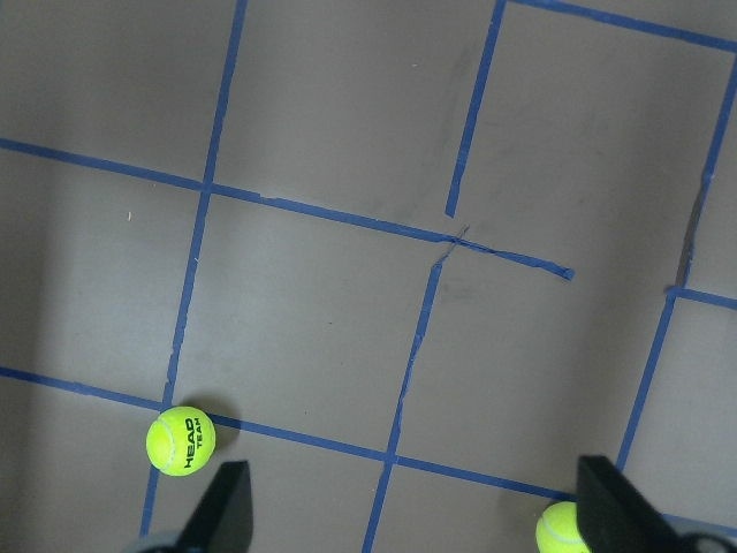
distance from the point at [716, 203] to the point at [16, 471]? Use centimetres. Roughly 78.3 centimetres in a straight line.
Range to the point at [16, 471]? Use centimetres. It's 58.1 centimetres away.
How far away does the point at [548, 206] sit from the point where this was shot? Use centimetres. Its depth is about 53.0 centimetres.
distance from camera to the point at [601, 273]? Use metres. It's about 0.535 metres away.
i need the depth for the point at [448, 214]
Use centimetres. It's about 53.4 centimetres away.
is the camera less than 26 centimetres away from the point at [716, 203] No.
